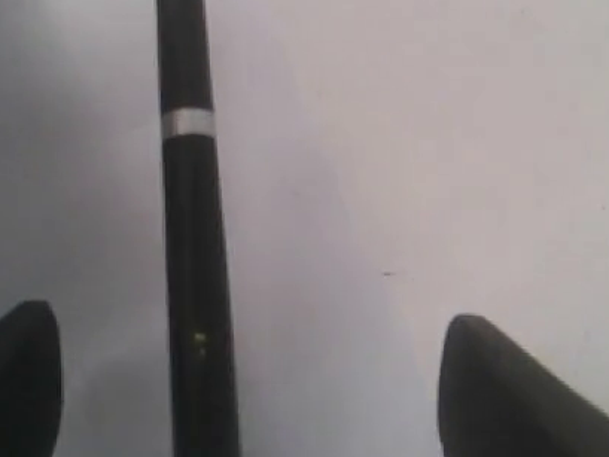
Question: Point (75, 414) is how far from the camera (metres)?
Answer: About 0.141 m

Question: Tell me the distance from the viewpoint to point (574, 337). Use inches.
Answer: About 6.4 in

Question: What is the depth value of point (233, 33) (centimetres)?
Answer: About 17.7 cm

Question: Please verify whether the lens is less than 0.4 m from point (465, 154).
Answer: Yep

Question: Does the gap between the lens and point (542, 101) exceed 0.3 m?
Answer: Nope

